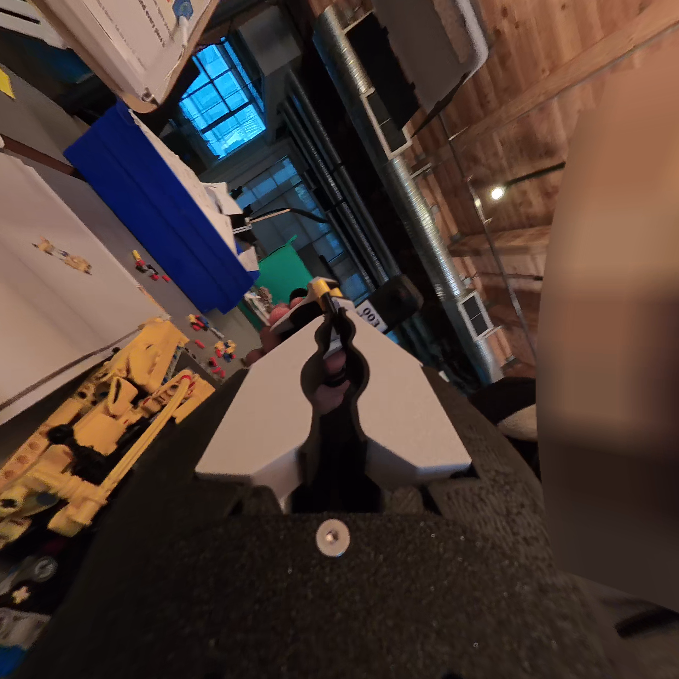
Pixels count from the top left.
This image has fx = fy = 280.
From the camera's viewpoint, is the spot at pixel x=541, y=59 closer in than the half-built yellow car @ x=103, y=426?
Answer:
no
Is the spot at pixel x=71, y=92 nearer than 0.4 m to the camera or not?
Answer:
no
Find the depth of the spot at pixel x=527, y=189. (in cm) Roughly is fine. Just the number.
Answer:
302
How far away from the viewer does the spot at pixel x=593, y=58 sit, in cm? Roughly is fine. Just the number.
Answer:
171
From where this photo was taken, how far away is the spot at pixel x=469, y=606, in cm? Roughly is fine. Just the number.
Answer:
4
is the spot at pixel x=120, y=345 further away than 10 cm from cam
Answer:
yes
